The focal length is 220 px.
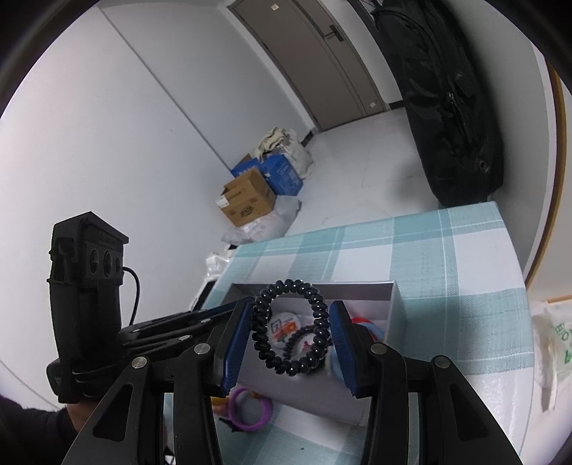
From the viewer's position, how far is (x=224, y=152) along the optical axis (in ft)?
4.289

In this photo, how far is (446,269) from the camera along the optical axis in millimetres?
172

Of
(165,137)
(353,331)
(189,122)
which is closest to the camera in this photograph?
(353,331)

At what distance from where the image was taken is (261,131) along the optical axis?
1.612m

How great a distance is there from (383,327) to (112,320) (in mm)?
214

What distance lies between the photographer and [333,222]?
1033mm

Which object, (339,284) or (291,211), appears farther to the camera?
(291,211)

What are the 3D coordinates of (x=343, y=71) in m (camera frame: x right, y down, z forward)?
(0.512, -1.752, 1.614)

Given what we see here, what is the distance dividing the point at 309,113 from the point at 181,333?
255.0cm

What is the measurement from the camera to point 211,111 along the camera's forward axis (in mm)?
1221

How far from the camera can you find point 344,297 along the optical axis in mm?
174

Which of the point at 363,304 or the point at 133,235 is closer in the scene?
the point at 363,304

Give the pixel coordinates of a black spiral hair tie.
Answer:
[289, 336]

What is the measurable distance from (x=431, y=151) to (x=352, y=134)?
1.724 metres

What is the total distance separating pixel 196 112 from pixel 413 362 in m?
1.545

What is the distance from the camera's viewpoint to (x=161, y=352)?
0.093m

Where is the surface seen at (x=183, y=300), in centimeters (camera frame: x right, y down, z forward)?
(-55.8, 27.0, 102.6)

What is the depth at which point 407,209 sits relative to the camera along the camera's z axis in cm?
83.6
